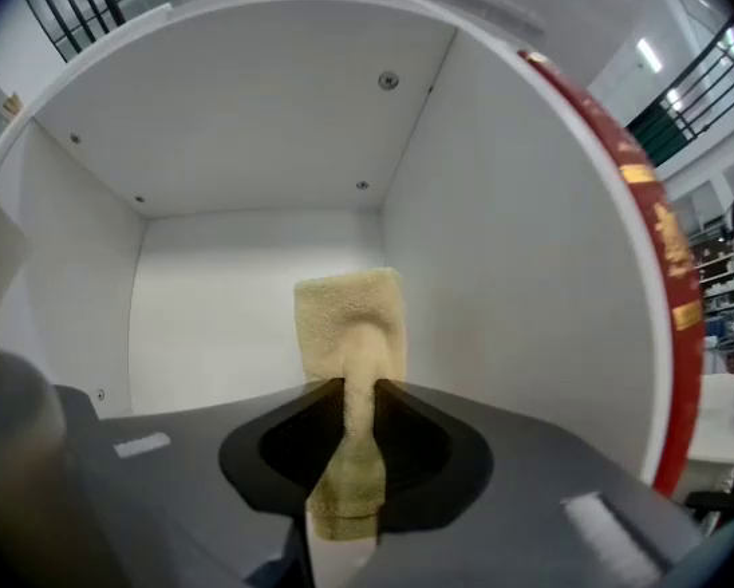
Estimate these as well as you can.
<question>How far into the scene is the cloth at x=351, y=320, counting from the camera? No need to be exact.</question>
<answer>around 11 cm</answer>
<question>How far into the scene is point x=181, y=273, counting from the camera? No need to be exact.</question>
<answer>around 22 cm</answer>
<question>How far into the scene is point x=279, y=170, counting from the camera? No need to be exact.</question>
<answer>around 19 cm</answer>
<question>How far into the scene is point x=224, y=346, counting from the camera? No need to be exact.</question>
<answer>around 22 cm</answer>
